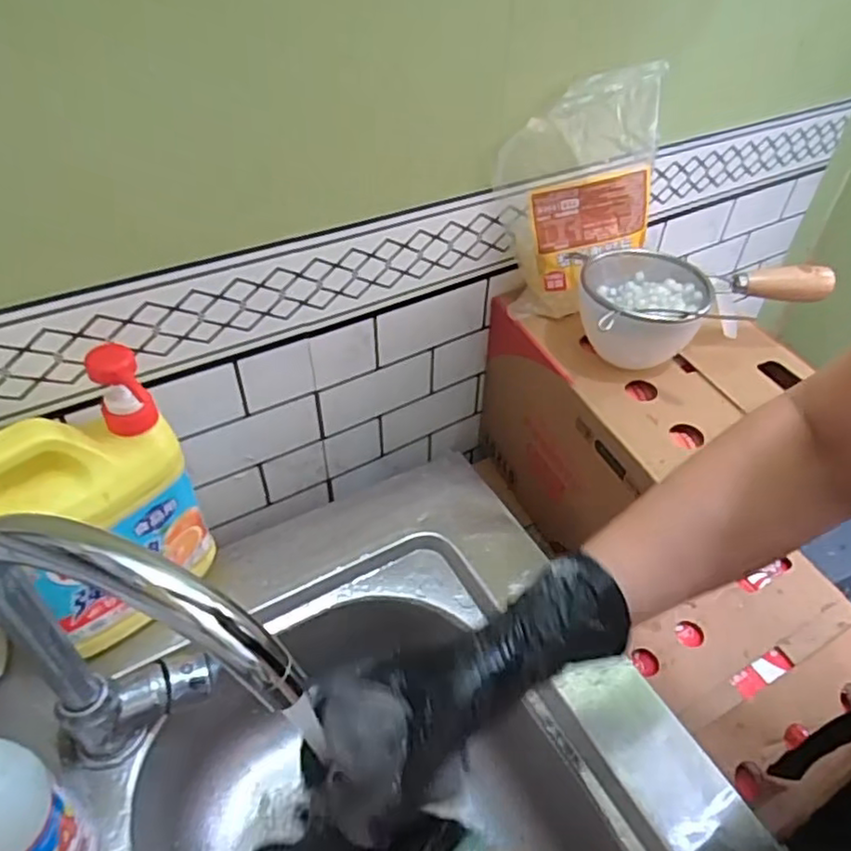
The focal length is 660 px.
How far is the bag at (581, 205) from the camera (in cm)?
63.3
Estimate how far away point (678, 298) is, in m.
0.58
